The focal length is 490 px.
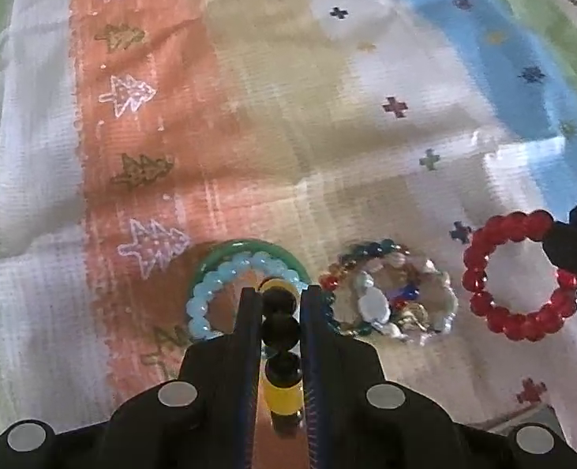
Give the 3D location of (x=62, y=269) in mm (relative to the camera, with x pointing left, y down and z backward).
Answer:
(132, 23, -264)

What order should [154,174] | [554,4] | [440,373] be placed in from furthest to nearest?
[554,4] → [154,174] → [440,373]

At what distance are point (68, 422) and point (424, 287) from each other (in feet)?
0.72

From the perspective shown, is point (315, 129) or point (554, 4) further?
point (554, 4)

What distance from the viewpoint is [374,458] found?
0.07 m

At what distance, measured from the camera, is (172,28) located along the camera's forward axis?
0.37 metres

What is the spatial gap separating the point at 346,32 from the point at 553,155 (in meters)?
0.20

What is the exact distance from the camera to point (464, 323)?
0.922 ft

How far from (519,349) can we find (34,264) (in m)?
0.30

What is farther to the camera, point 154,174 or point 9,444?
point 154,174

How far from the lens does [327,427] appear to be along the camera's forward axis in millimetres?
78

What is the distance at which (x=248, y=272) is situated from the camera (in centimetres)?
28.6

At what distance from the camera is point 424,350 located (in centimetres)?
27.4

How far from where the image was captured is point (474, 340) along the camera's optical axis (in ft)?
0.91

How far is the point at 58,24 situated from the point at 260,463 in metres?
0.37

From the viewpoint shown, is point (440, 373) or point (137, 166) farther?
point (137, 166)

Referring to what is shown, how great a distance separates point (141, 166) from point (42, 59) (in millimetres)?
143

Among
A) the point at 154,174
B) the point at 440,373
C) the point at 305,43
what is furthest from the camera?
the point at 305,43

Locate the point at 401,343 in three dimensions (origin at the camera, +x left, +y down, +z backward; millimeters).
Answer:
(-66, 65, -275)

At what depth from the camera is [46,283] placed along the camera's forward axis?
259mm

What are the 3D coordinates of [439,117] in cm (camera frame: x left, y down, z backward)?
(-11.5, -8.7, -34.8)

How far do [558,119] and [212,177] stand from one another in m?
0.28

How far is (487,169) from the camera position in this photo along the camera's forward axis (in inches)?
12.65
